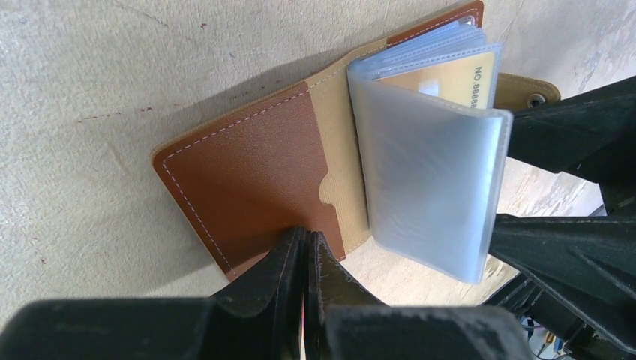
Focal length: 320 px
What's the distance to the spot at pixel 90,202 from the camera position? Answer: ~10.0cm
please estimate depth for the spot at pixel 256,277 Answer: ~8.8cm
Work out how far the spot at pixel 122,156 is from the camera's viewpoint. Answer: ~9.9cm
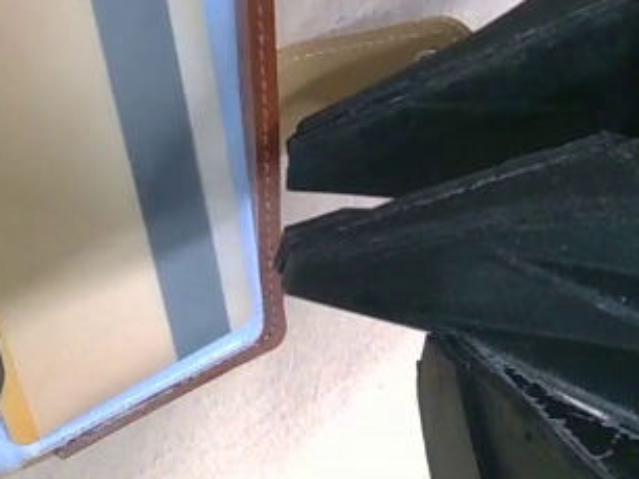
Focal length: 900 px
What's the distance to the spot at pixel 146,253 from the camera position? Answer: ~15.8cm
please estimate depth for the spot at pixel 84,157 Answer: ~14.2cm
Work out how far the spot at pixel 111,198 is from the camera's viewpoint. Answer: ~14.9cm
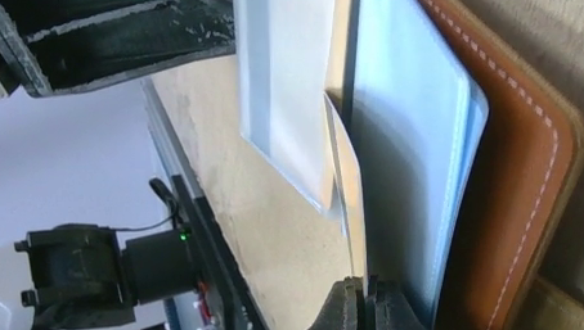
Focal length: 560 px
What's the distance to the spot at pixel 14,303 from the camera position? Answer: ~47.0cm
please estimate depth for the spot at pixel 72,247 Answer: ~50.3cm
Work out how far the spot at pixel 180,58 is from the camera's viewpoint. Answer: ~21.3cm
